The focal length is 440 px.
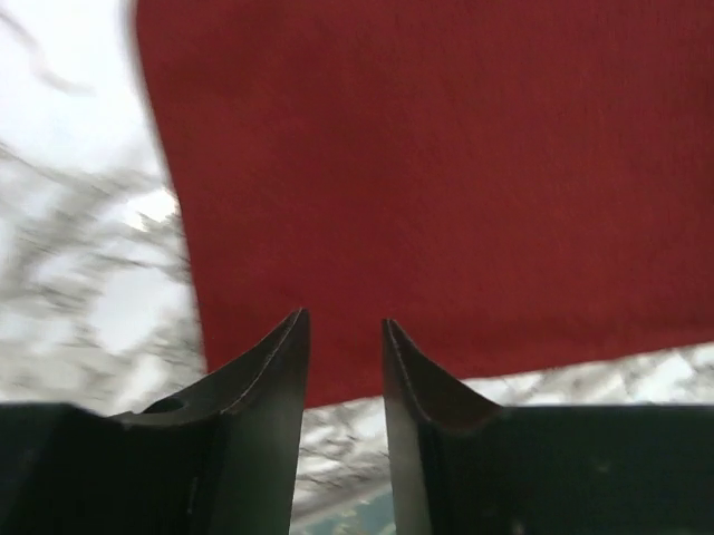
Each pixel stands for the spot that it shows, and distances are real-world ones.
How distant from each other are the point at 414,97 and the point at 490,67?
4.0cm

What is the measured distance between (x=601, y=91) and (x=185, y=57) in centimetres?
20.7

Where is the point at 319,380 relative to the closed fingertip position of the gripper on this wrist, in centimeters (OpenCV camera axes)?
(-1.7, 4.3, 10.2)

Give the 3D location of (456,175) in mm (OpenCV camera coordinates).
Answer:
(51, -51, 229)

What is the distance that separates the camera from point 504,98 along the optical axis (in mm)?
218

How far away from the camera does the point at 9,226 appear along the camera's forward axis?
20.4cm

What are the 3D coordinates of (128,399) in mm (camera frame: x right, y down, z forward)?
(-127, 70, 239)

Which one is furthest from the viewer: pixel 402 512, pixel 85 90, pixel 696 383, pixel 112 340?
pixel 696 383

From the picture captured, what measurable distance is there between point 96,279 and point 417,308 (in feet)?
0.55

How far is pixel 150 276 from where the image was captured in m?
0.22

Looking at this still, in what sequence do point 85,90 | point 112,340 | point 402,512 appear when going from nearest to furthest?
1. point 402,512
2. point 85,90
3. point 112,340

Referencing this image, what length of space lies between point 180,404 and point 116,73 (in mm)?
180

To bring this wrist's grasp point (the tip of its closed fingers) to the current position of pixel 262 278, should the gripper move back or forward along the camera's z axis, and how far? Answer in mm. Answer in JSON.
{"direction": "forward", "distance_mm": 80}

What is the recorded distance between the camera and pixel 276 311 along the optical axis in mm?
235

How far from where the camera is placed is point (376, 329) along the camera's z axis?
0.25m

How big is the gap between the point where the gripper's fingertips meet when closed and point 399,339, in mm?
37

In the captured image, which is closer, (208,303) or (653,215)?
(208,303)

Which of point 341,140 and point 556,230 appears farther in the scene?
point 556,230

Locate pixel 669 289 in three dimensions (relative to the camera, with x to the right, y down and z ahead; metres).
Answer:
(0.194, 0.010, 0.270)

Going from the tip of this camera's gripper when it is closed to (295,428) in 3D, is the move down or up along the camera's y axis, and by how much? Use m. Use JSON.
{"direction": "down", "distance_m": 0.027}

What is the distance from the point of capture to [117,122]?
0.20m

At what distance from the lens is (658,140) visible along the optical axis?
0.784 feet

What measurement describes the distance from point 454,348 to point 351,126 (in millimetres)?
139

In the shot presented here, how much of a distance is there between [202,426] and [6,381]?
0.777 feet

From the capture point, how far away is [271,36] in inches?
7.80

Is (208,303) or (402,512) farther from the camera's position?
(208,303)

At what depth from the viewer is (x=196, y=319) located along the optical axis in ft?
0.76
